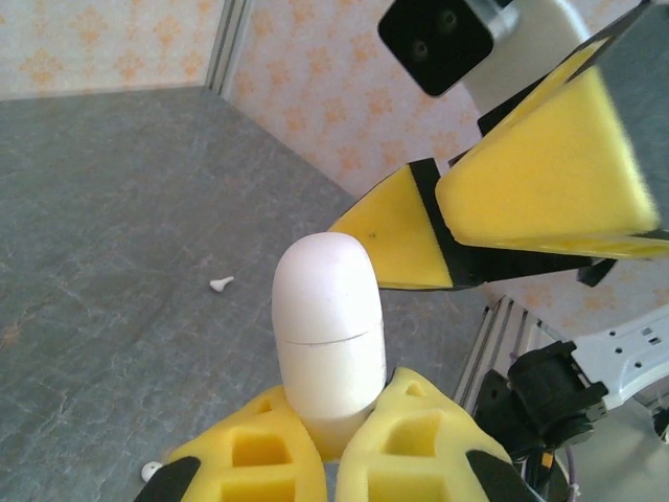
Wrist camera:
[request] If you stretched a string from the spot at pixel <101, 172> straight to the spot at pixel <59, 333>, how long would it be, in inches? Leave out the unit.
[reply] 10.0
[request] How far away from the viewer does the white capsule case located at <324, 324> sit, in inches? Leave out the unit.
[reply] 2.8
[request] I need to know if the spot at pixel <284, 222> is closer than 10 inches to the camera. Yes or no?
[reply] No.
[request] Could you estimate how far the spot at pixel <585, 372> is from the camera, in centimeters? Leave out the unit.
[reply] 39.1
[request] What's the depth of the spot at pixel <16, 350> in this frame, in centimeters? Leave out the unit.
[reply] 34.1
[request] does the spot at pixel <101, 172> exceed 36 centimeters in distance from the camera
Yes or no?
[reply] Yes.
